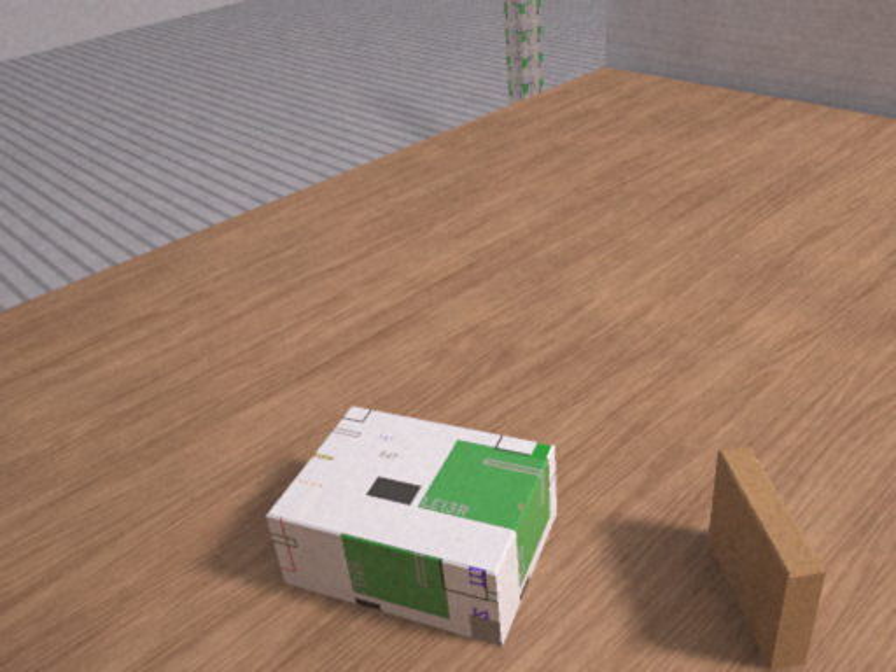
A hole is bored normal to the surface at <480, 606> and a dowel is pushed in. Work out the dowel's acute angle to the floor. 0°
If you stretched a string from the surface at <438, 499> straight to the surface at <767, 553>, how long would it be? 11.2 centimeters
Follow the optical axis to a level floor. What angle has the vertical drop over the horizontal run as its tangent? 33°
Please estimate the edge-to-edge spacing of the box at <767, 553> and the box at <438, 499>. 6.0 centimeters
